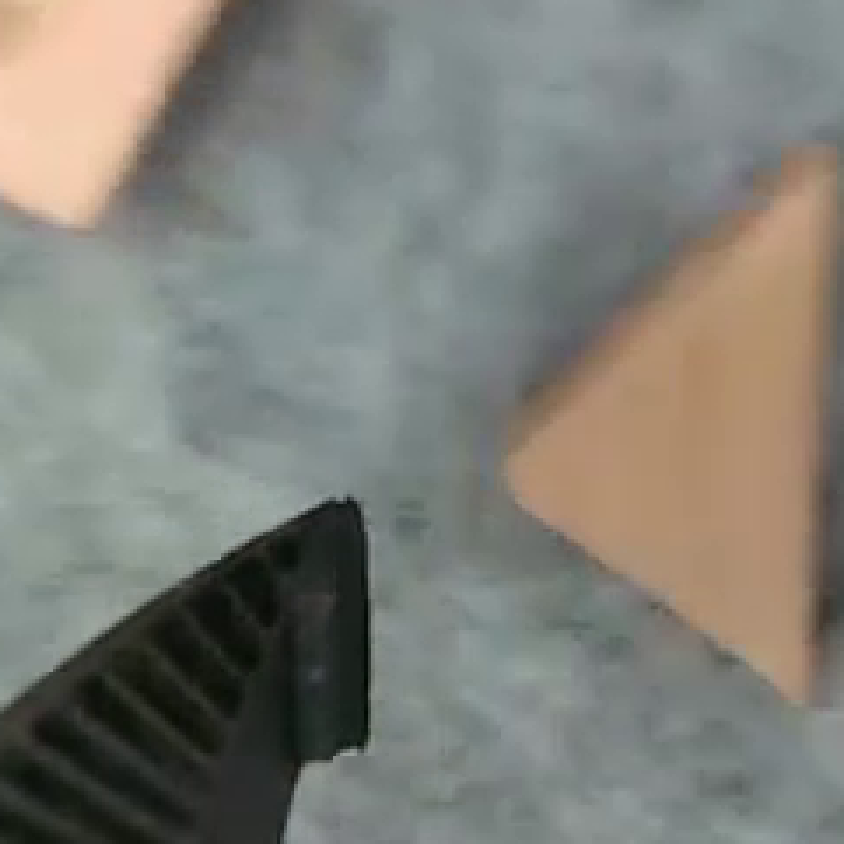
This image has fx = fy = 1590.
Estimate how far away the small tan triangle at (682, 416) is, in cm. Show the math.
Physical size ≈ 2.3 cm
Edge pixels: (533, 408), (820, 424)
Size in the image = sqrt((820 - 533)^2 + (424 - 408)^2) = 287 px
Depth = focal length * physical size / size in the image = 1590 * 2.3 / 287 = 12.7 cm
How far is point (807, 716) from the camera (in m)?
0.15
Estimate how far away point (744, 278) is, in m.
0.12
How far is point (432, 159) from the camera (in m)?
0.13
